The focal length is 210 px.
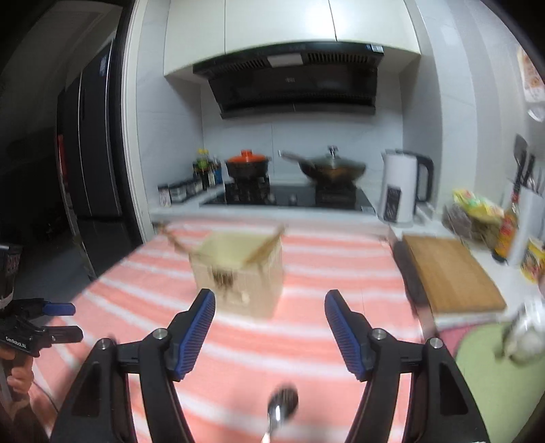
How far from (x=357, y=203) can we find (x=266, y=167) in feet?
1.53

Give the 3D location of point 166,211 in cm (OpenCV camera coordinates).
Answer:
(-48.3, -11.6, 89.3)

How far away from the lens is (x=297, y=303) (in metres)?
0.42

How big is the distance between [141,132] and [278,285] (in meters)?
0.91

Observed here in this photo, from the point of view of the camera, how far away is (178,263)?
578 mm

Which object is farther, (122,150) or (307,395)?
(122,150)

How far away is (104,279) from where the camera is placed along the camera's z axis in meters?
0.49

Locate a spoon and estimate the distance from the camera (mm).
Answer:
(281, 407), 206 mm

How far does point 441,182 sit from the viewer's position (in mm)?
571

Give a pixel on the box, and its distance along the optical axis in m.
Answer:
[238,269], 0.339 m

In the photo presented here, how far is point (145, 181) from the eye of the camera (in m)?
0.85

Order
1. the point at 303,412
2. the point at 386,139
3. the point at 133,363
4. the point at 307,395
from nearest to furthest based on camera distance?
1. the point at 133,363
2. the point at 303,412
3. the point at 307,395
4. the point at 386,139

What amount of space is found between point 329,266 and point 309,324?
0.673 ft

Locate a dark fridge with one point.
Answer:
(89, 153)

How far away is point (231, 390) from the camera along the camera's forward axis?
0.25 m

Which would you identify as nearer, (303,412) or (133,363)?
(133,363)

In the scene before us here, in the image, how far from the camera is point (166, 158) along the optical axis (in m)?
0.96

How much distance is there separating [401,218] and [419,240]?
14.9 cm

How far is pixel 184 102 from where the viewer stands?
995 mm

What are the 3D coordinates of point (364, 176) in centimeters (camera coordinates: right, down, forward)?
(56.0, -34.8, 110.3)
